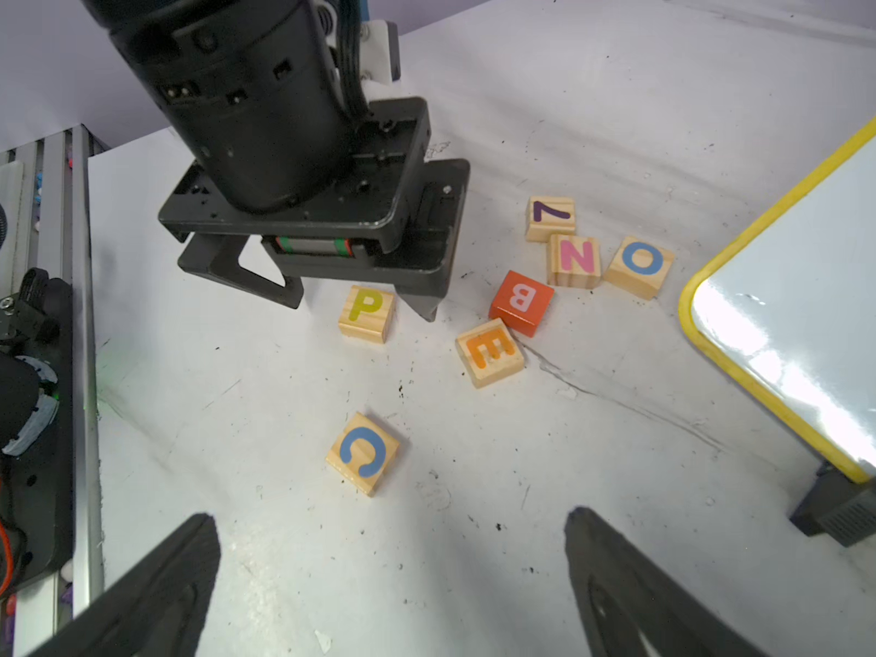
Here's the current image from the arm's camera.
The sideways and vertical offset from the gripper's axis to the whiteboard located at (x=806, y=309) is 8 inches to the right and 1 inch up.
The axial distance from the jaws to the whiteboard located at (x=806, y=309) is 4 inches.
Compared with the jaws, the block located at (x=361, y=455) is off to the left.
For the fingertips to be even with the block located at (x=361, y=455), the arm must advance 3 inches.
